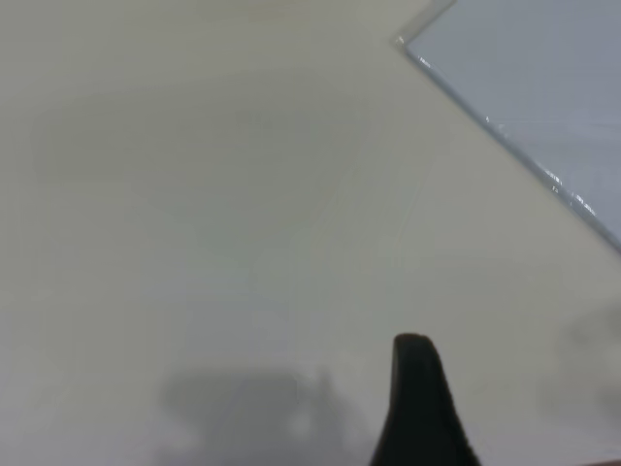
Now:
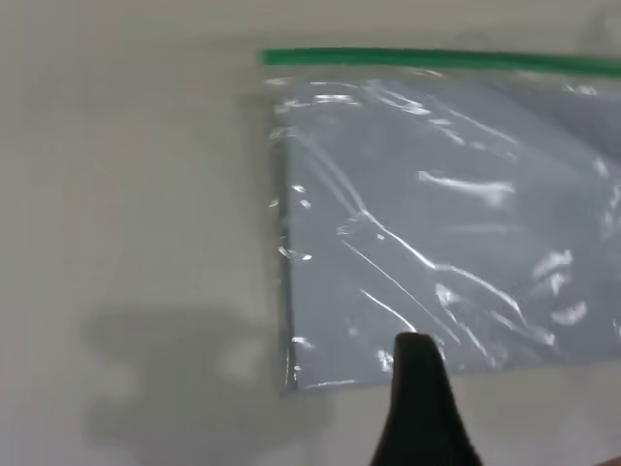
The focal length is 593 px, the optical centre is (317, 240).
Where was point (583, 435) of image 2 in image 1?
out of view
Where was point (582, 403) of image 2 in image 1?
out of view
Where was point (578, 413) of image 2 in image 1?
out of view
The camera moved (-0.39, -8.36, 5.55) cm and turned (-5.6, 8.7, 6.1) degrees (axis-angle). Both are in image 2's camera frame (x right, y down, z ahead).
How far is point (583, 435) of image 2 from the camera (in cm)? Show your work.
Match in image 1: out of view, so can't triangulate
Depth by eye ≈ 45.9 cm
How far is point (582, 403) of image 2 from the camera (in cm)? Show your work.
Match in image 1: out of view, so can't triangulate
Depth by eye ≈ 46.2 cm
